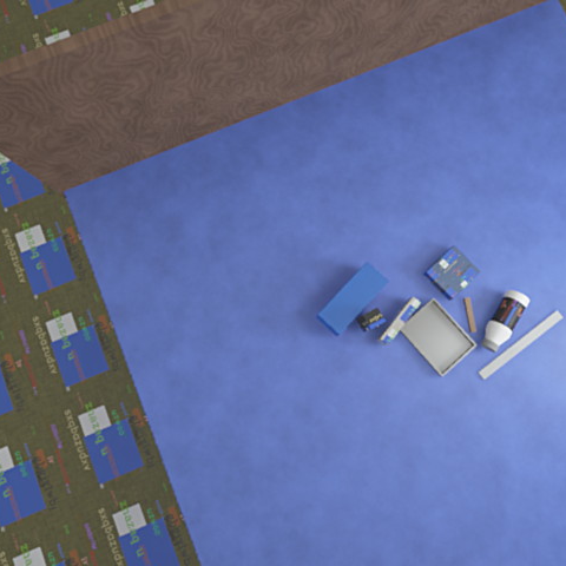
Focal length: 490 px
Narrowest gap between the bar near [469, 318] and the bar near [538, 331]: 6.4cm
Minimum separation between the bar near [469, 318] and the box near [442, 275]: 1.7cm
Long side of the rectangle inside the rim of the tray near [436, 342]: 11.4cm
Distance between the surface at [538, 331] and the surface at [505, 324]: 9.2cm
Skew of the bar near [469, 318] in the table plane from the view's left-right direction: 82°
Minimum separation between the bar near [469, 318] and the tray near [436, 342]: 1.1cm
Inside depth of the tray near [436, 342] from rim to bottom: 1.3cm
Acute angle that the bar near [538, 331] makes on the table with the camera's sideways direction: 36°
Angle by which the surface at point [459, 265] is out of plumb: 90°
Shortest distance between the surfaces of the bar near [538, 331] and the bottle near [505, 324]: 1.9cm
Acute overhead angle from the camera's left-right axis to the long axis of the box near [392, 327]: 51°
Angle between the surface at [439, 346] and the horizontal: 0°
